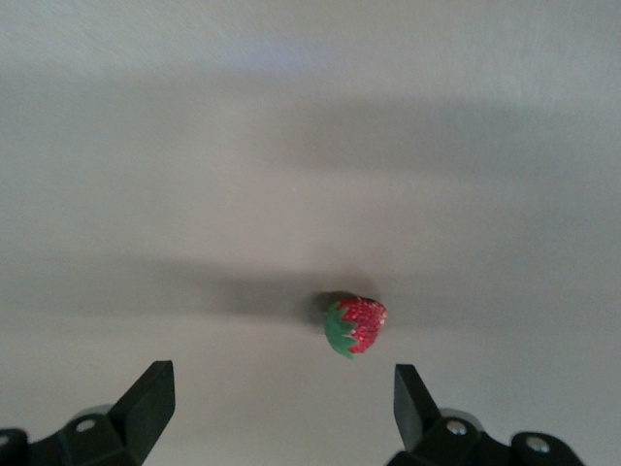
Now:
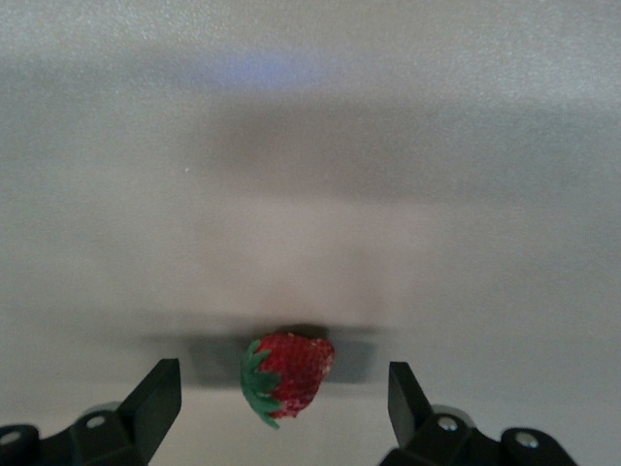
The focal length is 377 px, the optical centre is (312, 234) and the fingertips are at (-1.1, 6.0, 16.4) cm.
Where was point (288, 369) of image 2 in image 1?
[360, 320]
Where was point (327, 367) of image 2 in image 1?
[383, 320]
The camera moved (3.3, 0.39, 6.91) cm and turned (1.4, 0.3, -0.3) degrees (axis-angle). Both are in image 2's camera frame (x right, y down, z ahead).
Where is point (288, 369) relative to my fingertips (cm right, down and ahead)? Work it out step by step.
In image 1: (360, 320)
Lens distortion: small
Without the rotation = (360, 320) rotated by (-1.4, -0.3, 0.3) degrees = (358, 330)
Parallax in x = 358 - 288 = 70 px
Pixels from centre = 358 - 312 = 46 px
Depth = (focal length * move right - pixels from centre * move ahead) / parallax = (377 * 3.3 - 46 * 6.91) / 70 = (1244.1 - 317.86) / 70 = 926.24 / 70 = 13.2 cm
Right of the camera = (x - centre x) * depth / focal length = (288 - 312) * 13.2 / 377 = -0.8 cm
Down from the camera = (y - centre y) * depth / focal length = (369 - 234) * 13.2 / 377 = 4.7 cm
Offset = (right, down, depth) - fingertips = (-0.8, 4.7, 13.2) - (-1.1, 6.0, 16.4) = (0.3, -1.3, -3.2) cm
Between the fingers? maybe
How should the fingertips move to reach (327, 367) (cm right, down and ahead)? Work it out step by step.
In image 1: (383, 320)
Lens distortion: small
Without the rotation = (383, 320) rotated by (-1.4, -0.3, 0.3) degrees = (381, 330)
Parallax in x = 381 - 327 = 54 px
Pixels from centre = 381 - 312 = 69 px
Depth = (focal length * move right - pixels from centre * move ahead) / parallax = (377 * 3.3 - 69 * 6.91) / 54 = (1244.1 - 476.79) / 54 = 767.31 / 54 = 14.2 cm
Right of the camera = (x - centre x) * depth / focal length = (327 - 312) * 14.2 / 377 = 0.6 cm
Down from the camera = (y - centre y) * depth / focal length = (367 - 234) * 14.2 / 377 = 5.0 cm
Offset = (right, down, depth) - fingertips = (0.6, 5.0, 14.2) - (-1.1, 6.0, 16.4) = (1.7, -1.0, -2.2) cm
Between the fingers? maybe
